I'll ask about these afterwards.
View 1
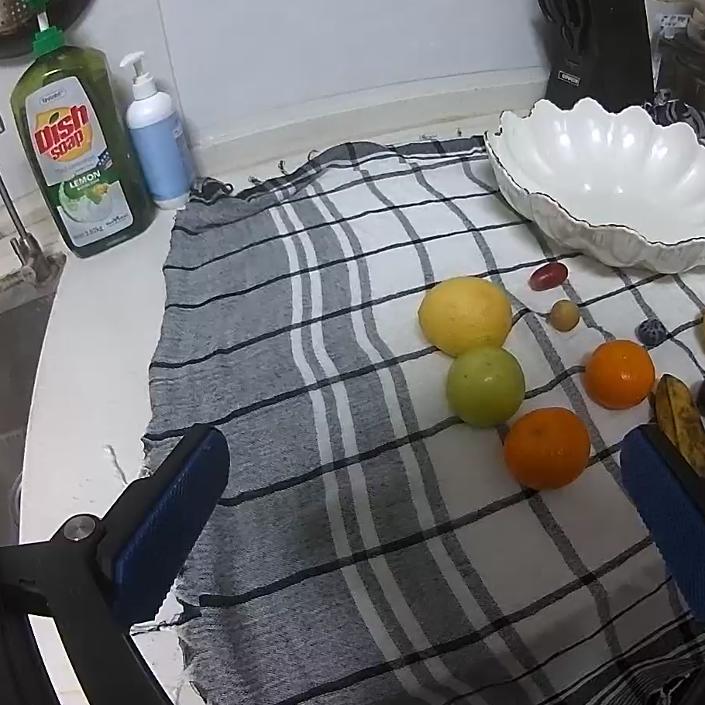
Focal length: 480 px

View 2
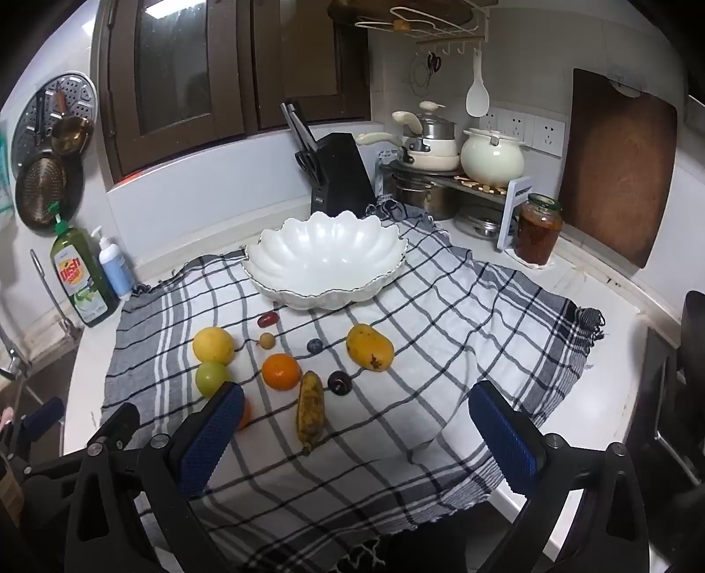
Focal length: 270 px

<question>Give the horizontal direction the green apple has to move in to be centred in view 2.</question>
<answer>right</answer>
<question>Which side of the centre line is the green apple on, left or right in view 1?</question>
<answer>right</answer>
